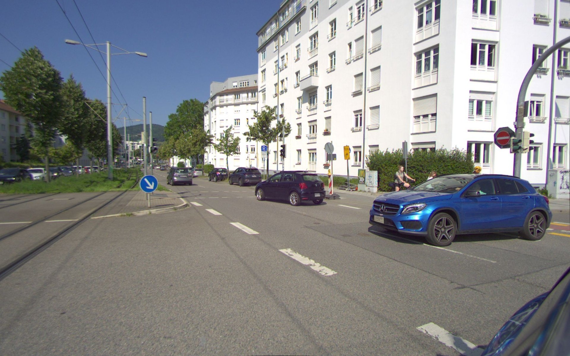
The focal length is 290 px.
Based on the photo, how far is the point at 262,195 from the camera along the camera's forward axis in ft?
47.2

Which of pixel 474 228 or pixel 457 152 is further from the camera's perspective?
pixel 457 152

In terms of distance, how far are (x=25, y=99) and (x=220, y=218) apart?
20.6 m

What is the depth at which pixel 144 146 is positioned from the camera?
494 inches

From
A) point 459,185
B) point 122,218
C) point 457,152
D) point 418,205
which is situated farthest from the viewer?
point 457,152

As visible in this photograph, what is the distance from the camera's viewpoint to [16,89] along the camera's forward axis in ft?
67.1

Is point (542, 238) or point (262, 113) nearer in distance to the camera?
point (542, 238)

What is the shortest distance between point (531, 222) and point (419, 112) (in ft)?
44.4

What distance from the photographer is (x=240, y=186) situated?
25503mm

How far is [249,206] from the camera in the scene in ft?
38.8

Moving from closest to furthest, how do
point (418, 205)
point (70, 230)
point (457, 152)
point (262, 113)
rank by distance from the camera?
point (418, 205)
point (70, 230)
point (457, 152)
point (262, 113)

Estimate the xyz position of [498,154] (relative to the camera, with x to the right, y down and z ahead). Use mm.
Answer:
(12749, -1120, 17280)

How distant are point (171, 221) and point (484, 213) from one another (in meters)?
7.63

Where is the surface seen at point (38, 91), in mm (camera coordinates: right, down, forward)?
(-17004, -5614, 20677)

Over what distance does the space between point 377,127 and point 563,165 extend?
11377mm

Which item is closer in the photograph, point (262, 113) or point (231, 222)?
point (231, 222)

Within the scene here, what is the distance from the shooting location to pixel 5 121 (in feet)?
228

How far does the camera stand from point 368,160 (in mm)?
21142

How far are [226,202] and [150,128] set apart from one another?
20.2ft

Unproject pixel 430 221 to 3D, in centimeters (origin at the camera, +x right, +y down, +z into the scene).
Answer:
(302, 91, 597)

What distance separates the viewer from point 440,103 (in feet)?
57.4

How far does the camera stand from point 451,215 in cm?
614

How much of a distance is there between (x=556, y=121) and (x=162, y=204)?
22.6 meters
